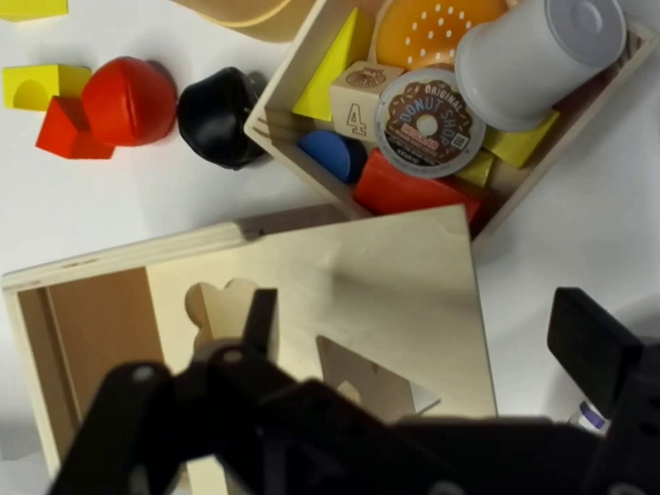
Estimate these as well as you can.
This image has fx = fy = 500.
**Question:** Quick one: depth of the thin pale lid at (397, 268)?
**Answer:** Looks like 17 cm.

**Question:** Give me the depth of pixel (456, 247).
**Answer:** I'd estimate 16 cm.

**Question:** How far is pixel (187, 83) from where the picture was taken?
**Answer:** About 35 cm.

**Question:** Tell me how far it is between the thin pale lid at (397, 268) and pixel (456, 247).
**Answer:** Roughly 2 cm.

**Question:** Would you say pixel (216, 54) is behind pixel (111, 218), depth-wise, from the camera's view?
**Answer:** No.

